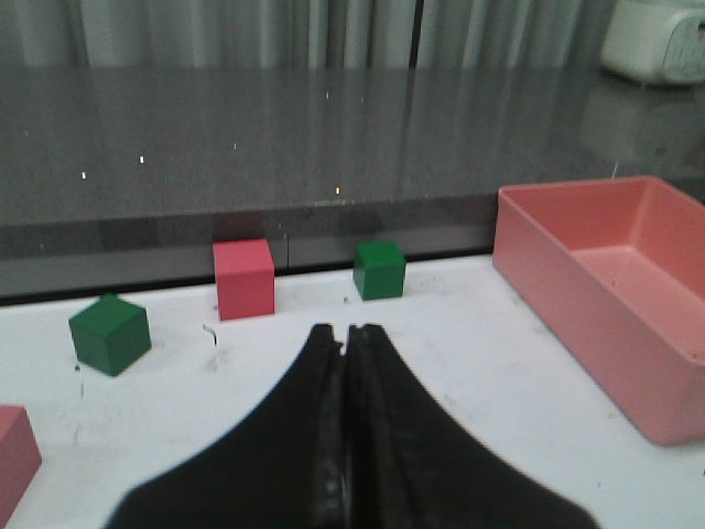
[INFO] the pink cube at (x=243, y=261) / the pink bin at (x=603, y=256) distance (cm): 49.1
[INFO] the pink cube at (x=243, y=261) longest visible dimension (cm): 8.2
[INFO] the green cube at (x=108, y=331) est. width (cm): 7.2
[INFO] required jaw opening for the pink cube at (x=243, y=261) (cm): 5.9
